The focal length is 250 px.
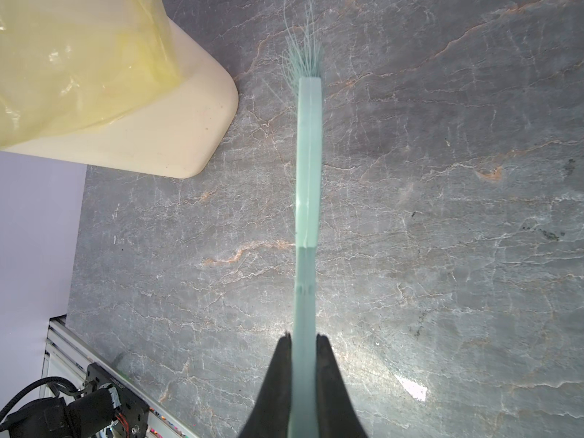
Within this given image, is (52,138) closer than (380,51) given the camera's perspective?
Yes

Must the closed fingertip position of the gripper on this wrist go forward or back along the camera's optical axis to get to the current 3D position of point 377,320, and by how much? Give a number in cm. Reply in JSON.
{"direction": "forward", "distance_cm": 17.5}

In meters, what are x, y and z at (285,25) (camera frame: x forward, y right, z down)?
(0.348, -0.009, -0.263)

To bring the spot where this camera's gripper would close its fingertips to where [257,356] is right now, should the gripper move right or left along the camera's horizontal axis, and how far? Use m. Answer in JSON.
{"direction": "left", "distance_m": 0.050}

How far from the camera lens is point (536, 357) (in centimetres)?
20.6

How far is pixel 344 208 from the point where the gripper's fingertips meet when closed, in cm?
21.6

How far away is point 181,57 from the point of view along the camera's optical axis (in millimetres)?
279

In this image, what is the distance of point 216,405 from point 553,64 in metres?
0.546

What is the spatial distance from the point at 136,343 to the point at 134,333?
0.016 m

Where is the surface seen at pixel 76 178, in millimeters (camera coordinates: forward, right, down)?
(654, -554, -99)

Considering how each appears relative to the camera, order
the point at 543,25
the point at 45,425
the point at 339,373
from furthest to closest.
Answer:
the point at 45,425 → the point at 543,25 → the point at 339,373

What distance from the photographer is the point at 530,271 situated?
21.0 cm

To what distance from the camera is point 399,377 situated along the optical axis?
10.17 inches

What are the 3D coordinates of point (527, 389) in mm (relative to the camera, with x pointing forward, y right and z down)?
(209, 204, 138)

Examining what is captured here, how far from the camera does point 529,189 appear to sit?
0.211m

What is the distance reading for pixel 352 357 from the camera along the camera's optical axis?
0.928 ft

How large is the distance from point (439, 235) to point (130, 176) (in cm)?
56.5

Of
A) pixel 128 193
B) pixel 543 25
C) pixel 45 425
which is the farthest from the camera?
pixel 128 193

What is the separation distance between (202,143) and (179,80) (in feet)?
0.324

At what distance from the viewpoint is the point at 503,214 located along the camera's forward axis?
220 mm

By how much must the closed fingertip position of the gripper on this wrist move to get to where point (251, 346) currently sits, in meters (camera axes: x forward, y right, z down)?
(0.255, -0.058, 0.119)

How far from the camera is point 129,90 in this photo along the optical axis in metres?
0.251

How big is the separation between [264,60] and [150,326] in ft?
1.541

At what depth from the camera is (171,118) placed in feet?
1.004

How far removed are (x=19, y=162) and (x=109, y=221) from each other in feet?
0.811

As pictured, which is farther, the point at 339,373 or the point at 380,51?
the point at 380,51

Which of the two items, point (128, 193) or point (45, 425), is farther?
point (128, 193)
